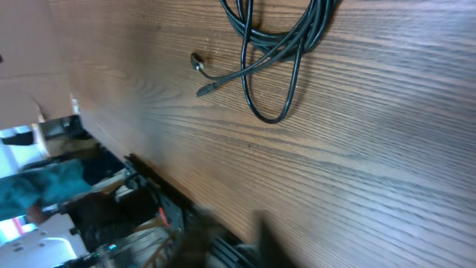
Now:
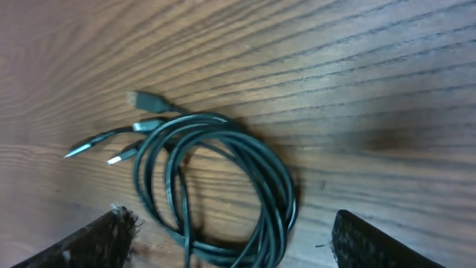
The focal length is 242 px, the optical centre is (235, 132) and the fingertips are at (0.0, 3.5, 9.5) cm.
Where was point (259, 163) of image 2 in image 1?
out of view
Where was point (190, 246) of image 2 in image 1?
[248, 31]
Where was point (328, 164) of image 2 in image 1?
out of view
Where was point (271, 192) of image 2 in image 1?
out of view
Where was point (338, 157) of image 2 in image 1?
out of view
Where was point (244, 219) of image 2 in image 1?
[297, 9]
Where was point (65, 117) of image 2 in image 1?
out of view
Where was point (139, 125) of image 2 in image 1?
out of view
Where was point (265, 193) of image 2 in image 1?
out of view
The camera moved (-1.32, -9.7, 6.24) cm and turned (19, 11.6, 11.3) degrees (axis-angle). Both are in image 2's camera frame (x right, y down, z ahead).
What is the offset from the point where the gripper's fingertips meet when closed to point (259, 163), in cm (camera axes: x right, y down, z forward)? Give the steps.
Match in image 1: out of view, so can't triangulate
Depth by eye ~ 14.4 cm
Right of the camera = (x - centre x) * depth / focal length = (259 - 235) * 14.4 / 242 = 1.4 cm
Down from the camera = (y - centre y) * depth / focal length = (163 - 132) * 14.4 / 242 = 1.8 cm
Offset = (right, down, depth) - fingertips = (1.4, 1.8, 14.4) - (0.0, 3.5, 9.5) = (1.4, -1.7, 4.9) cm
Would the fingertips close on that exact spot? no
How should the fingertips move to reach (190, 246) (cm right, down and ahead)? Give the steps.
Match in image 1: (248, 31)
Lens distortion: small
Corrected for the turn = (248, 31) rotated by (-19, -11.6, -11.3) degrees = (188, 120)
Parallax in y = 120 - 246 = -126 px
Pixels from centre = 120 - 132 = -12 px
Depth = (focal length * move down - pixels from centre * move ahead) / parallax = (242 * (-9.7) - (-12) * 6.24) / (-126) = (-2347.4 - (-74.88)) / (-126) = -2272.52 / (-126) = 18.0 cm
Right of the camera = (x - centre x) * depth / focal length = (190 - 235) * 18.0 / 242 = -3.3 cm
Down from the camera = (y - centre y) * depth / focal length = (246 - 132) * 18.0 / 242 = 8.5 cm
Offset = (right, down, depth) - fingertips = (-3.3, 8.5, 18.0) - (0.0, 3.5, 9.5) = (-3.3, 5.0, 8.5) cm
Would the fingertips close on that exact spot? no
